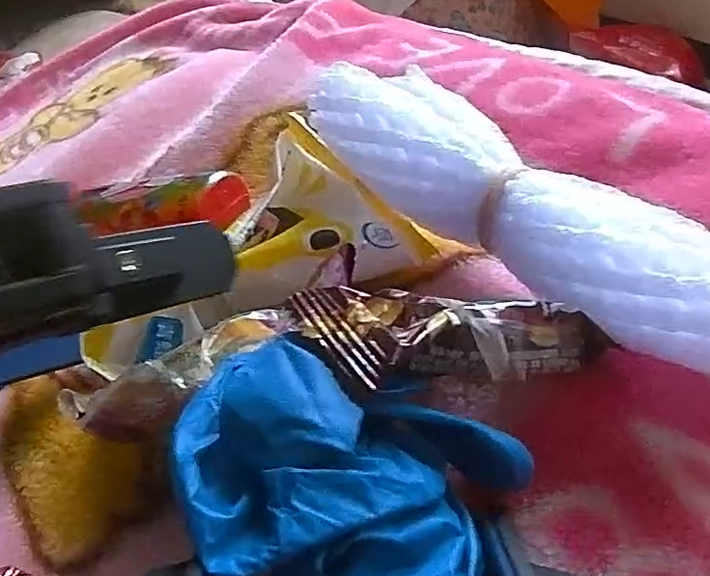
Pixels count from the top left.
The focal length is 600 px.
> Find the distance between the spot at (x=542, y=288) and the camera. Use centimeters. Leave out the unit.
13.8
> The spot at (x=542, y=288) from the spot at (x=341, y=188), distance? Use centimeters. Leave out the unit.
7.7
> Could you estimate how far the spot at (x=111, y=83) is from the camera? Use centimeters. Leave out the unit.
49.0
> Could you figure out which of the spot at (x=79, y=262) and the spot at (x=611, y=102) is farther away?
spot at (x=611, y=102)
> Measure how much further back the spot at (x=3, y=48) is relative to the spot at (x=563, y=217). Use centimeters. Leave out the unit.
143.5
